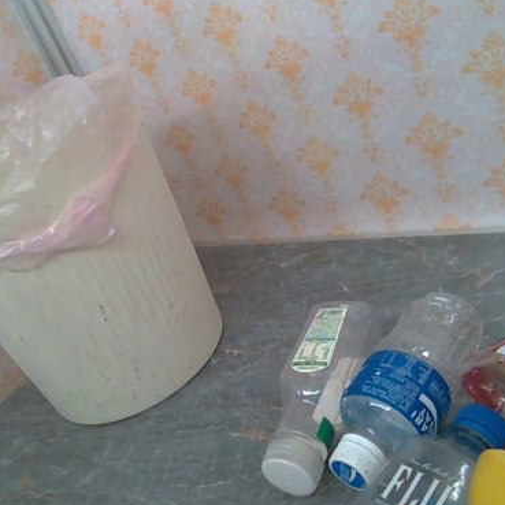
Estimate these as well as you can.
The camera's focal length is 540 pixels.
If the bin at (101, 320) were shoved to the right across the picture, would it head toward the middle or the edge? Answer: The middle
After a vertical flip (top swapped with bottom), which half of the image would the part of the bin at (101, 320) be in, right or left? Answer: Left
